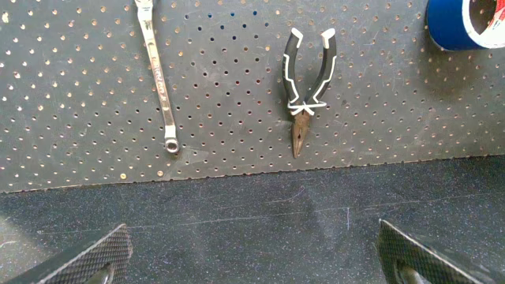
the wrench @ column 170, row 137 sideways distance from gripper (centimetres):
left 11.5
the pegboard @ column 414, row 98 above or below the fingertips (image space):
above
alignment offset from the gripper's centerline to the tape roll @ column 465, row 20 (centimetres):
right 21.0 and up 7.0
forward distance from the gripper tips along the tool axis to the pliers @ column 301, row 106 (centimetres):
23.2
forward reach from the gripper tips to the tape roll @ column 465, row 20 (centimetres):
23.4
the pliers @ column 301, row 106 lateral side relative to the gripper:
right
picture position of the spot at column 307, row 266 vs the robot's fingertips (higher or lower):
lower
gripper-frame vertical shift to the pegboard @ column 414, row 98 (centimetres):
down 2.4
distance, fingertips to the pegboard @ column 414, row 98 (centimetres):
34.3
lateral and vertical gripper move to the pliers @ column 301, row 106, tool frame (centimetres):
right 5.0 and down 2.5
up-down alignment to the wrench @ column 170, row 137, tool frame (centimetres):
down 7.0
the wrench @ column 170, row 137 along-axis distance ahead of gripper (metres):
0.226
